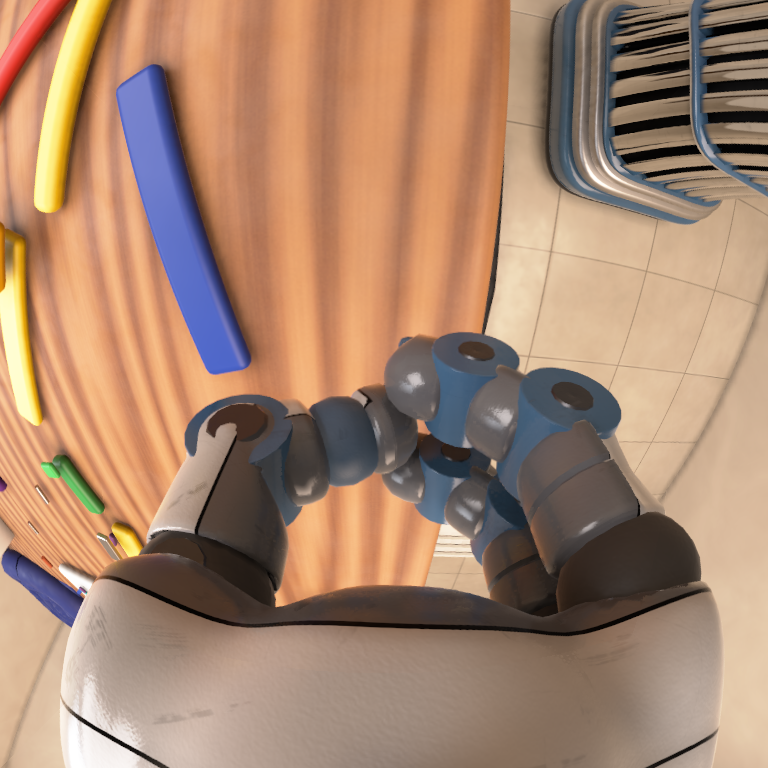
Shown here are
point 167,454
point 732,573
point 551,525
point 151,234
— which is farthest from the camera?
point 732,573

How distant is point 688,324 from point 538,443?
51.33 inches

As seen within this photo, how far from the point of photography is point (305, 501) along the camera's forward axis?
0.084m

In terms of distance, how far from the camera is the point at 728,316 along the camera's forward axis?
2.845 ft

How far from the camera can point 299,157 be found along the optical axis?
16.0 centimetres

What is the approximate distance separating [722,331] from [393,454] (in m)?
1.452

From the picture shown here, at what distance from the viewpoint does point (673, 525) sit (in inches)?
1.63

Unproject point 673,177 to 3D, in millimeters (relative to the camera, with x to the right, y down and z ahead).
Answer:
(538, -384, 458)

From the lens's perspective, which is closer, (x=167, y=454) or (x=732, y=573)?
(x=167, y=454)

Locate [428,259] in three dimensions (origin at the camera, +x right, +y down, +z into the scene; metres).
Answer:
(0.023, -0.066, 0.186)

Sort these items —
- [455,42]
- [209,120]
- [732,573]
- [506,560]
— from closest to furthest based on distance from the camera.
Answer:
[506,560], [455,42], [209,120], [732,573]

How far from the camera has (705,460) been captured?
1.092 metres

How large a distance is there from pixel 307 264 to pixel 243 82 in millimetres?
111

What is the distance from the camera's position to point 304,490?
3.19 inches

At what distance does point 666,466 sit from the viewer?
1.246 meters

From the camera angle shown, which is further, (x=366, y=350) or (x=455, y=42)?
(x=366, y=350)

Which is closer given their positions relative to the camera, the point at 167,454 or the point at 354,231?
the point at 354,231

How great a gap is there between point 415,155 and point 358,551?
335 millimetres

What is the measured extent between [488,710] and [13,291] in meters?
0.375

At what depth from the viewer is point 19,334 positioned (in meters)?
0.213

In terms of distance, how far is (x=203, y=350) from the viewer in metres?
0.210

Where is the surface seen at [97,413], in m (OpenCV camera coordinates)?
(-0.268, 0.028, 0.272)

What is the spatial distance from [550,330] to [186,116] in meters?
1.024
